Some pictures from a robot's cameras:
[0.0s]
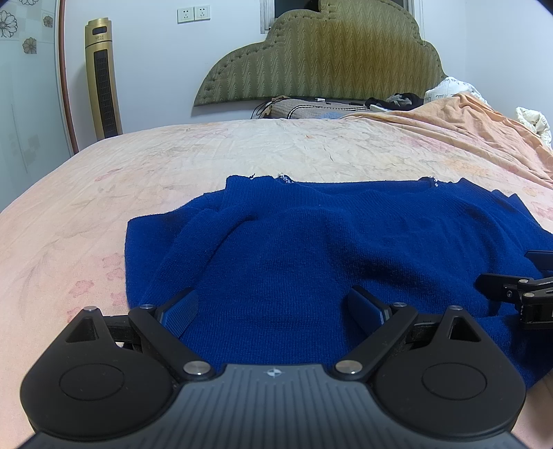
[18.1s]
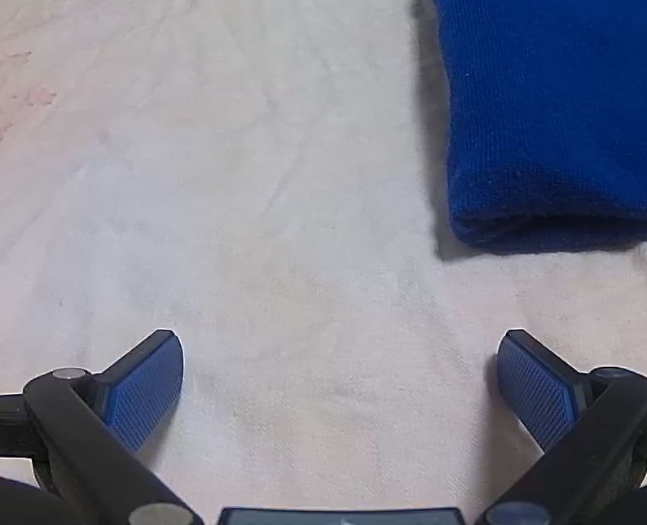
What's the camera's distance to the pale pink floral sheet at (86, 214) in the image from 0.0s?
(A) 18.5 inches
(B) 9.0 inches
(B) 9.0 inches
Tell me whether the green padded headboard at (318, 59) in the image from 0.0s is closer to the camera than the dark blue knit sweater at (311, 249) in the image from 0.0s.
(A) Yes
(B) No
(B) No
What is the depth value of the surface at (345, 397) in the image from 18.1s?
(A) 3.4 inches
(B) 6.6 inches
(B) 6.6 inches
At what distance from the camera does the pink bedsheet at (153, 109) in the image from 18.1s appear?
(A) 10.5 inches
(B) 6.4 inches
(A) 10.5 inches
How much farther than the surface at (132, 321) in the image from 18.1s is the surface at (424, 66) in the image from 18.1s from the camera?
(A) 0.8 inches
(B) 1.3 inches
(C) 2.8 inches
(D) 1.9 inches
(C) 2.8 inches
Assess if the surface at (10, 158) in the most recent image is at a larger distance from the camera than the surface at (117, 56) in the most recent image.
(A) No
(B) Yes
(A) No
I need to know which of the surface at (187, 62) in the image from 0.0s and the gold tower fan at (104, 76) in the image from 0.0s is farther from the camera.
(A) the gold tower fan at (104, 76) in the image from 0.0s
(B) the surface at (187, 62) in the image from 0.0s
(B) the surface at (187, 62) in the image from 0.0s
